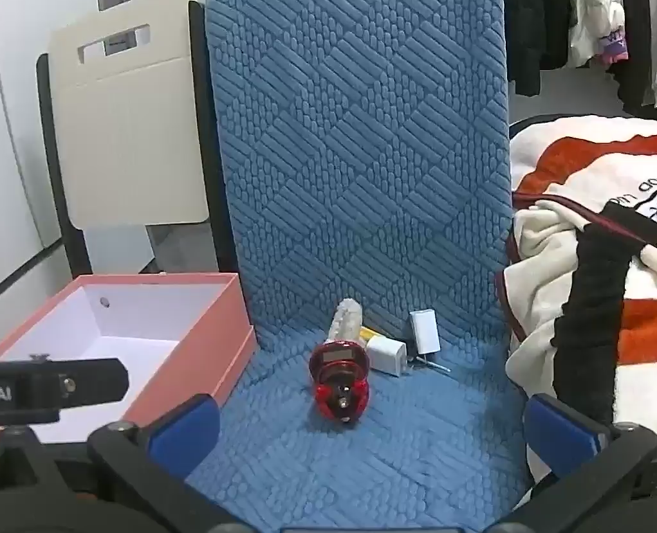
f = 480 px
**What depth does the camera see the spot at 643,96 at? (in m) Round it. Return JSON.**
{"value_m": 1.30}

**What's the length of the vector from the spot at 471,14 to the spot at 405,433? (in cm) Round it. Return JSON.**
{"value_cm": 48}

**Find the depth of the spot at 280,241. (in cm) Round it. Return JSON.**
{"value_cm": 62}

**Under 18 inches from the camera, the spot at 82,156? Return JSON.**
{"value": false}

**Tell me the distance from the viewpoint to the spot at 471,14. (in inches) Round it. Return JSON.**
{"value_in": 18}

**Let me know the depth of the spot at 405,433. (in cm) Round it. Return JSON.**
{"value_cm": 51}

